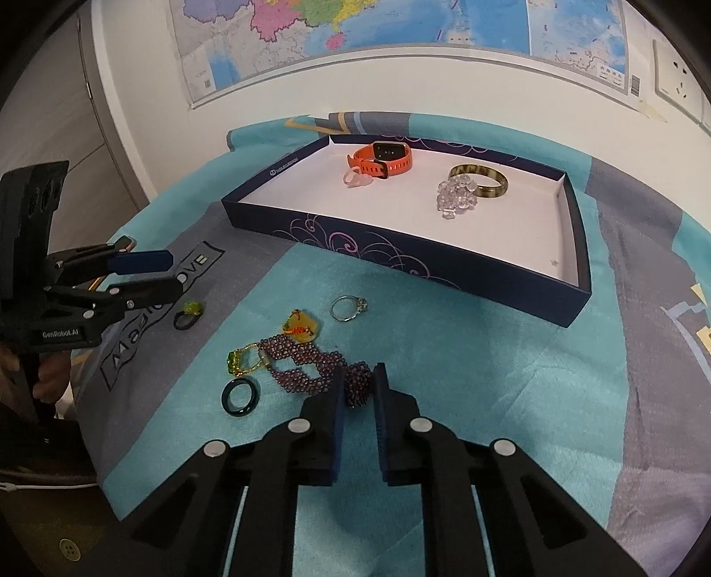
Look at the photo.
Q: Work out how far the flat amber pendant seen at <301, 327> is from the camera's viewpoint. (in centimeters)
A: 15 cm.
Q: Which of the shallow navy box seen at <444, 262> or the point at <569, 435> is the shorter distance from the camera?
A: The point at <569, 435> is nearer.
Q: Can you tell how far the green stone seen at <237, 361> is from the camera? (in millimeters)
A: Looks like 145 mm.
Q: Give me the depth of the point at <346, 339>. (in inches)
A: Close to 6 in.
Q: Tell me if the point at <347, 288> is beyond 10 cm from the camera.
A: yes
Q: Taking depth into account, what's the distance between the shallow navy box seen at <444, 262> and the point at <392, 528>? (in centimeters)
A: Just about 14 cm.
